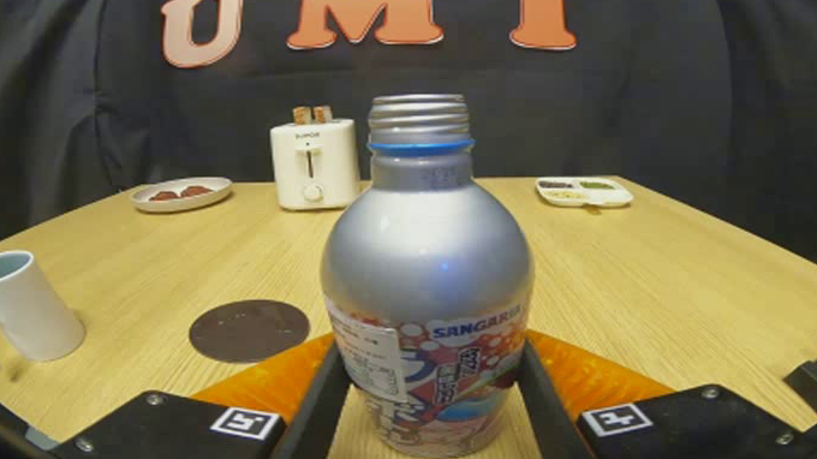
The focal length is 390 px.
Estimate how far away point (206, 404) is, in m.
0.075
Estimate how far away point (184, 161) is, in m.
0.960
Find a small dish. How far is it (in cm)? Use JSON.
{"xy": [214, 192], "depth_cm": 69.1}
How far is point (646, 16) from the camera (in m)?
0.790
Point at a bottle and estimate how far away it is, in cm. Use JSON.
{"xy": [428, 255], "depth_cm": 10.1}
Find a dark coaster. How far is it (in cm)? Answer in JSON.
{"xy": [246, 331], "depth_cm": 27.0}
